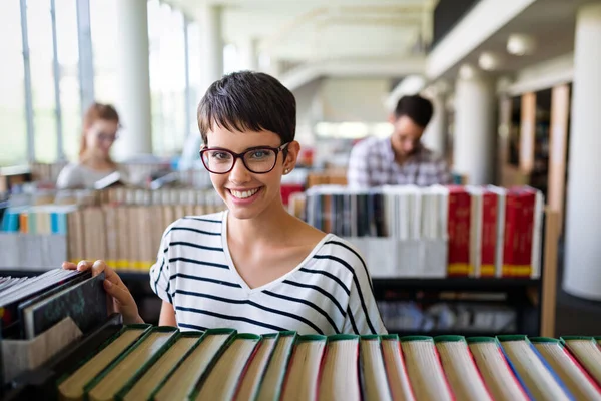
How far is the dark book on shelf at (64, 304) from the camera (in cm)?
76.8
